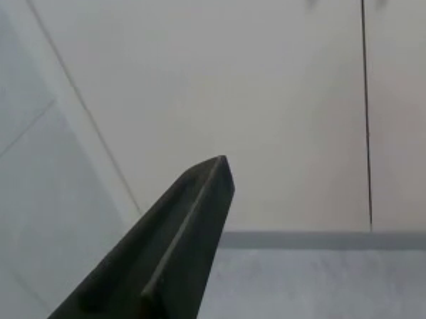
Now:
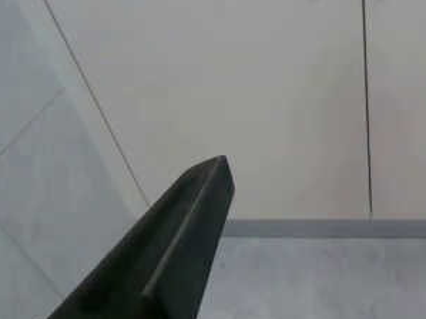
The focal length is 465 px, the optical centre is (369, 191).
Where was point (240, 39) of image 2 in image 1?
[235, 49]
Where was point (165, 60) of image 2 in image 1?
[159, 71]
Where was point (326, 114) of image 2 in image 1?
[325, 126]
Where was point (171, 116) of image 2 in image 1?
[166, 127]
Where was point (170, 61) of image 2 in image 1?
[164, 73]
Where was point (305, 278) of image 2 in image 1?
[304, 291]
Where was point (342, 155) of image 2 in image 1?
[341, 167]
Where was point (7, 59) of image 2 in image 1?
out of view
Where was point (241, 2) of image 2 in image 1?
[237, 12]
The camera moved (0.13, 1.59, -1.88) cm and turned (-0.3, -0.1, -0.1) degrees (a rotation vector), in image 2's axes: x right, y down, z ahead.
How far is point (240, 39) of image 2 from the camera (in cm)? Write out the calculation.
Match in image 1: (235, 49)
Lens distortion: small
Corrected for the turn = (235, 49) rotated by (0.3, 0.1, 0.1) degrees = (236, 46)
Shift in y = 46 − 39 = 7 px, too small to triangulate
Depth by eye ≈ 61.8 cm
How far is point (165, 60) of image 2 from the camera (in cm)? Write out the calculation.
Match in image 1: (159, 71)
Lens distortion: small
Corrected for the turn = (159, 71) rotated by (0.3, 0.1, 0.1) degrees = (160, 68)
Shift in y = 68 − 60 = 8 px, too small to triangulate
Depth by eye ≈ 64.1 cm
